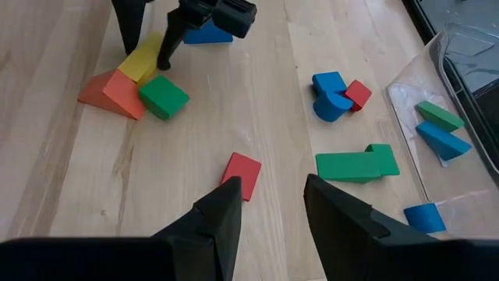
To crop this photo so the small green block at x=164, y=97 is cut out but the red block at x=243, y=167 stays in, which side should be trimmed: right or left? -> left
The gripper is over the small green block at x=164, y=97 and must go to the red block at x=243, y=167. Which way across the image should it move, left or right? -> right
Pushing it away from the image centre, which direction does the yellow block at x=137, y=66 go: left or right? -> left
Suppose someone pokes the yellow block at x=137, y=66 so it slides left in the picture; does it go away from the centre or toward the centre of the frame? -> away from the centre
